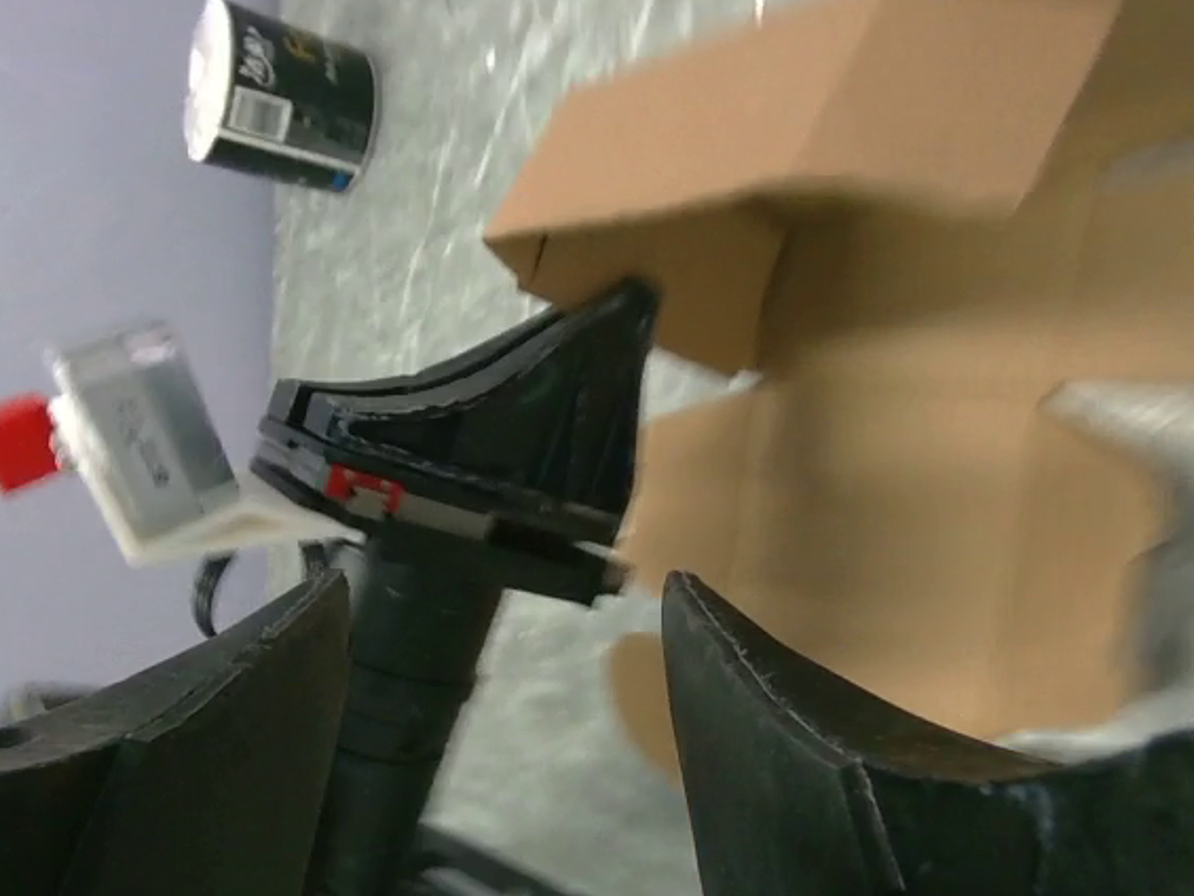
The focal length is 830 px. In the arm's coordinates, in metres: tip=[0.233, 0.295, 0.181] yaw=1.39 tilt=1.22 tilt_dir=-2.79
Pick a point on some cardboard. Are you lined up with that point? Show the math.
Cardboard: at (759, 157)
Spot straight below the gripper: (976, 577)
Offset right in the image: about 0.020 m, after correcting for the viewing angle (in raw pixels, the point is left of the landing spot)
Offset up in the image: about 0.087 m
Image right, in the arm's axes = (cos(yaw), sin(yaw)) = (cos(1.39), sin(1.39)) = (0.180, 0.984)
Image up, in the arm's axes = (-sin(yaw), cos(yaw)) = (-0.984, 0.180)
Move = offset right * image right + offset up * image up = 0.020 * (0.180, 0.984) + 0.087 * (-0.984, 0.180) = (-0.082, 0.035) m
Goal = tip + move = (0.233, 0.295) + (-0.082, 0.035) = (0.151, 0.330) m
Distance to move = sqrt((-0.082)^2 + 0.035^2) = 0.089 m
Lined up (within 0.02 m)? 0.089 >= 0.02, so no
